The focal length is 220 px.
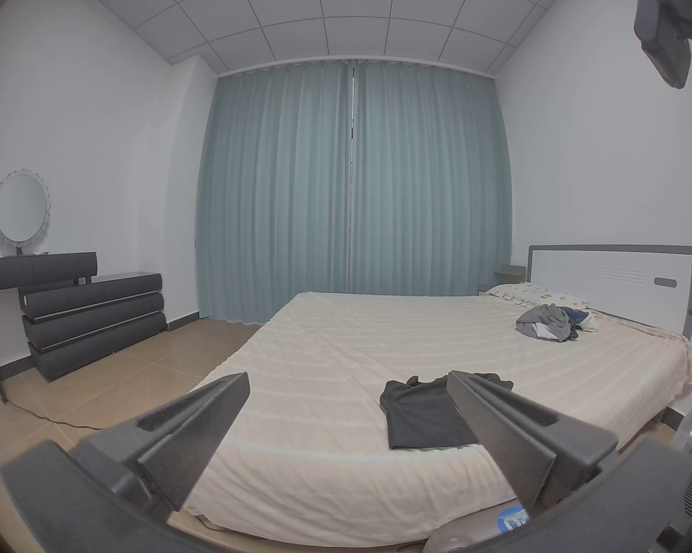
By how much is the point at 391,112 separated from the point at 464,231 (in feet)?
4.588

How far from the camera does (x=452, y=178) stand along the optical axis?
73.06 inches

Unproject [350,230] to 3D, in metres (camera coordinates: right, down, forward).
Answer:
(0.041, -0.425, 1.968)

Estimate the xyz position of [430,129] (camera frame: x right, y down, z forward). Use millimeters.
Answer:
(851, -1470, 1812)

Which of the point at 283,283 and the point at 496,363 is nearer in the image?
the point at 496,363

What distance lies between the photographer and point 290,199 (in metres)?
1.946

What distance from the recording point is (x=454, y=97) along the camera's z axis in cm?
174.7

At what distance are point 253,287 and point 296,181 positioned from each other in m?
1.116

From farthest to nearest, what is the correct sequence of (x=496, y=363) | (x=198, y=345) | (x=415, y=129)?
(x=415, y=129), (x=198, y=345), (x=496, y=363)

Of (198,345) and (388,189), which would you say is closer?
(198,345)

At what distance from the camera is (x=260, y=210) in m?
1.964

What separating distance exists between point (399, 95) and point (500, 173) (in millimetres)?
1330

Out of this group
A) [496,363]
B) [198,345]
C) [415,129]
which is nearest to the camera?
[496,363]

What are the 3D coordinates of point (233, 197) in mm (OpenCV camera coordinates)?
(-1137, -802, 1968)

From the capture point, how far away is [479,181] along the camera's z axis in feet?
6.051

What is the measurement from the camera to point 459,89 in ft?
5.679

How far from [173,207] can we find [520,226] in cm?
337.5

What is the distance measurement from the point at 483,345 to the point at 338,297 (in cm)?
103.5

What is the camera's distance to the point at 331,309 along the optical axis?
1232 millimetres

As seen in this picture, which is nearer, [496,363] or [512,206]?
[496,363]

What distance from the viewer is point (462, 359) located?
2.050 feet

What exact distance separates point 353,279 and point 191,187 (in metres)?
1.948

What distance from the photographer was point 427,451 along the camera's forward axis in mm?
294
